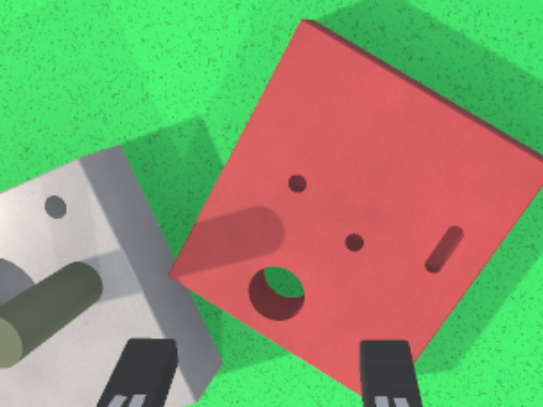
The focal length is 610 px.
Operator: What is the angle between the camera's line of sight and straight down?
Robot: 22 deg
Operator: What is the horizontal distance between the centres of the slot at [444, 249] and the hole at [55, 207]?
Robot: 5 inches
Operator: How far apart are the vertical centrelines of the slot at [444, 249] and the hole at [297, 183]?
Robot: 2 inches
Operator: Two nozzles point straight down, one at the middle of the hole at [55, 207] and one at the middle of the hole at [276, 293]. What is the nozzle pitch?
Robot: 3 inches
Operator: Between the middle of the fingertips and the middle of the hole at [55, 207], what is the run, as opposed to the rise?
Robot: 4 inches
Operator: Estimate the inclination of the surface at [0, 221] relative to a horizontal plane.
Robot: 0 deg
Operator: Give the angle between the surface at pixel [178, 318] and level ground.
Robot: 90 deg
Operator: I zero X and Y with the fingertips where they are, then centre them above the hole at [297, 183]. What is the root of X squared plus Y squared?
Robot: 1 inch
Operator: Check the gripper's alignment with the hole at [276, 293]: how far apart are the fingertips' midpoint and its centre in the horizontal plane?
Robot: 1 inch
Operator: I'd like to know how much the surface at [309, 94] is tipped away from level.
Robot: 0 deg
